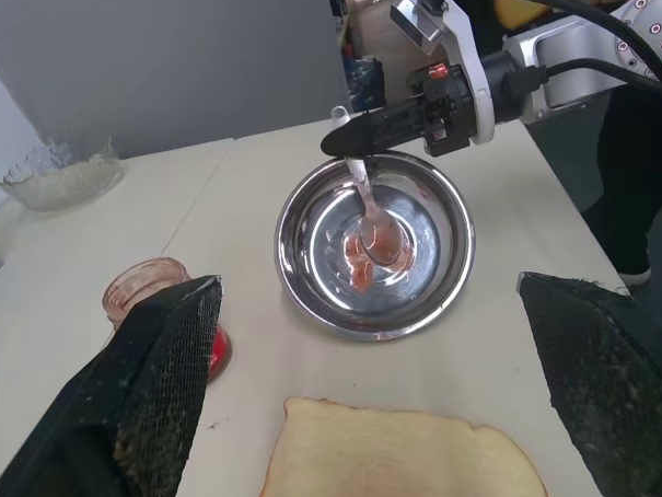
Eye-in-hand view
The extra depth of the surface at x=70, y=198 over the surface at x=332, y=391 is 0.347 metres.
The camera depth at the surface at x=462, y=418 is 0.234 metres.
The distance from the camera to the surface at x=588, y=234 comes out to 0.314 metres.
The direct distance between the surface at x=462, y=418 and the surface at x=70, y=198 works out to 0.607 metres.
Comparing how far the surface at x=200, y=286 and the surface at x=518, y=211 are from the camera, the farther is the surface at x=518, y=211.
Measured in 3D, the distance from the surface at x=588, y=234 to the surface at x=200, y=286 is 0.312 metres.
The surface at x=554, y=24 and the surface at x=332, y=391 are 0.264 metres apart.
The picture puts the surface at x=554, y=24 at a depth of 0.260 metres.
